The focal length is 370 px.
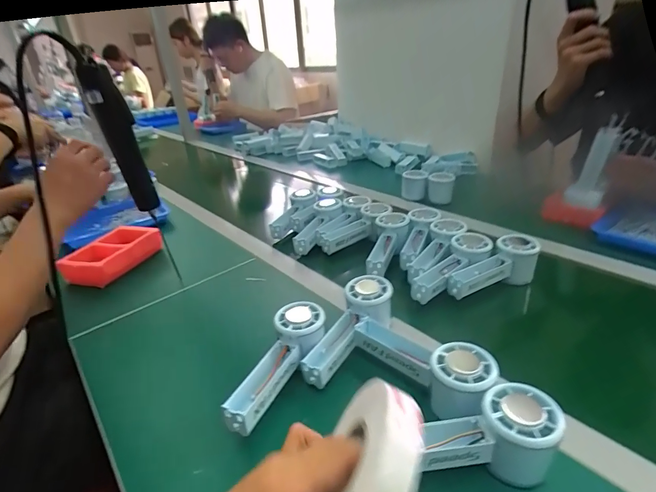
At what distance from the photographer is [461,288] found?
19.82 inches

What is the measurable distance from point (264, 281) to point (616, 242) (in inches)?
23.07

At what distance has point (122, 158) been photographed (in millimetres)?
523

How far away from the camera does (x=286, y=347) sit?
411 mm

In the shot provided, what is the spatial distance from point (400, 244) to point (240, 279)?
274 mm

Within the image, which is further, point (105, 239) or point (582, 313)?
point (582, 313)

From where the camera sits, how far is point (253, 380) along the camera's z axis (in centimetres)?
37.9

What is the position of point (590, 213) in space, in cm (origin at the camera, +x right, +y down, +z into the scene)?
(47.5, -5.8, 67.1)

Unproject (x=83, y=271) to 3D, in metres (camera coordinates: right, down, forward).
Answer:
(-0.406, 0.043, 0.615)

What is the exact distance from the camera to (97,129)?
46.98 inches

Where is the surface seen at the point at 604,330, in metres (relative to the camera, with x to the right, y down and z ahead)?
(0.615, 0.188, 0.824)

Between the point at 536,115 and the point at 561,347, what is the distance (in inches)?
20.60

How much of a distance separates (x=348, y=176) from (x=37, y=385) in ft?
2.932

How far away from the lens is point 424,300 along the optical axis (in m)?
0.508

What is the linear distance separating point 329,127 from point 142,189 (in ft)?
2.903

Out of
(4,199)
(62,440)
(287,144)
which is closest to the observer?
(62,440)

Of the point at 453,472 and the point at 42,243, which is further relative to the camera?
the point at 42,243

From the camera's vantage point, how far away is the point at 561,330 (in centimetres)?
84.6

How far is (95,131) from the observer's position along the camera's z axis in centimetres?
119.2

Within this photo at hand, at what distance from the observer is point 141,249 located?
25.52 inches

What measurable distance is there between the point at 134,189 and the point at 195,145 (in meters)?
1.139

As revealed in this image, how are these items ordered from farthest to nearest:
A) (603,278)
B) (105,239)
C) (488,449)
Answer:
1. (603,278)
2. (105,239)
3. (488,449)
